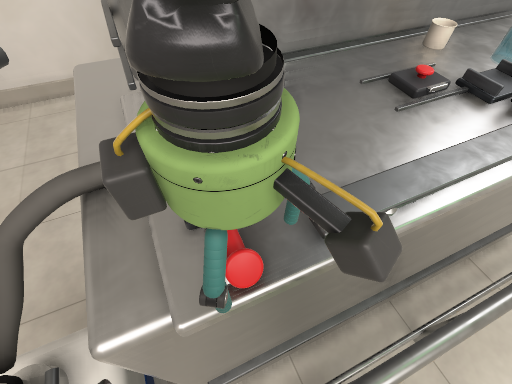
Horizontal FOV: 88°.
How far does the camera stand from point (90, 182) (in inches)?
15.85

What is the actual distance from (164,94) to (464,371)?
1425 millimetres

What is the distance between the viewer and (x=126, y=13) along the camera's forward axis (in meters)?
0.468

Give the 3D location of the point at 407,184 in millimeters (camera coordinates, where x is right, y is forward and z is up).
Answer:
(220, 388, 11)

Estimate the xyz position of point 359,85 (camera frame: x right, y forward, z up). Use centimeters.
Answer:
(22.6, 58.2, 23.3)

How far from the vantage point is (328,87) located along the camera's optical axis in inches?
22.61

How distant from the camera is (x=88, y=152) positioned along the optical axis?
0.485m

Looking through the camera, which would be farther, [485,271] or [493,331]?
[485,271]

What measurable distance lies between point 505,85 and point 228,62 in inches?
29.31

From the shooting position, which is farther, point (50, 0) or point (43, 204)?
point (50, 0)

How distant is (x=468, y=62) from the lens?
25.99 inches

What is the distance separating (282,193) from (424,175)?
0.358 metres

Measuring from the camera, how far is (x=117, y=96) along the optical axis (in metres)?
0.598

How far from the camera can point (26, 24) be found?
1764 mm

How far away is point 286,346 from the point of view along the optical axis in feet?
2.935

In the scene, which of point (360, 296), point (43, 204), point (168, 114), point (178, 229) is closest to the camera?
point (168, 114)

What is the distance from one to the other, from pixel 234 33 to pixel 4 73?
2674 mm

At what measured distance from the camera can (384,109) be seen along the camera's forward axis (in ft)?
1.731

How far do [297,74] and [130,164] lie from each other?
0.564 meters

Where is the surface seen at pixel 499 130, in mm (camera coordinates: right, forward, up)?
(431, 471, 109)

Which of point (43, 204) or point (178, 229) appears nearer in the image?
point (178, 229)

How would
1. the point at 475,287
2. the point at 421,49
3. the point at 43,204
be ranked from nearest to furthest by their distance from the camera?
the point at 43,204
the point at 421,49
the point at 475,287

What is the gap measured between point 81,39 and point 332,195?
237.0cm
